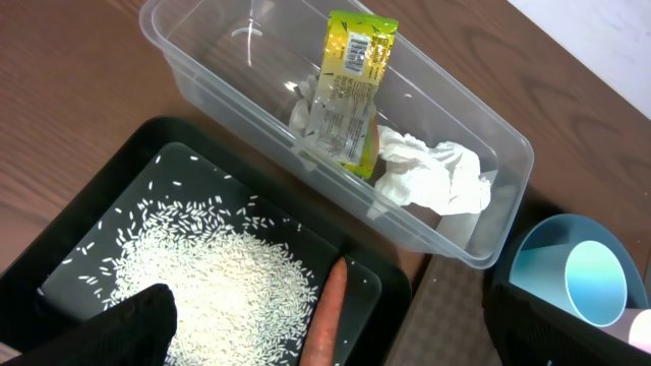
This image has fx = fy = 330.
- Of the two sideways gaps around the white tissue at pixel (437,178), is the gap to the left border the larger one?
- Yes.
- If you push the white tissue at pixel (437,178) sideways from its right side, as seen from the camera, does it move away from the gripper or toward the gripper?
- Toward the gripper.
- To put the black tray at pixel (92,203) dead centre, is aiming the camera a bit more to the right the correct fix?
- No.
